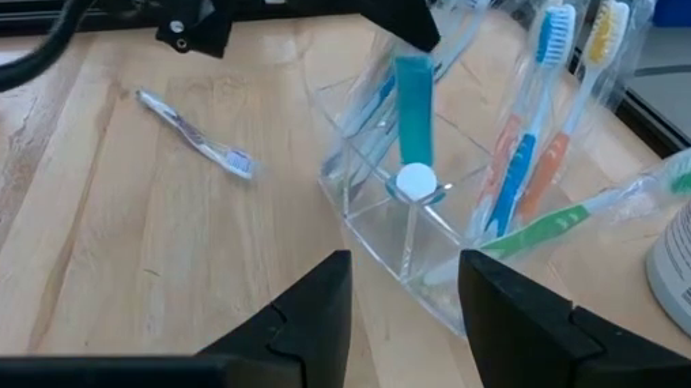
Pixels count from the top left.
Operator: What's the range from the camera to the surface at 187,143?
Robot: 39.0 cm
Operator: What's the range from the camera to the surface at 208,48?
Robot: 22.2 cm
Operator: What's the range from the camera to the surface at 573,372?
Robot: 5.7 cm
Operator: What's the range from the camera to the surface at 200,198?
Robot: 34.4 cm
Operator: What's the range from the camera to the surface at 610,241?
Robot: 31.6 cm
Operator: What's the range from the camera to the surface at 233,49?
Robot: 51.1 cm
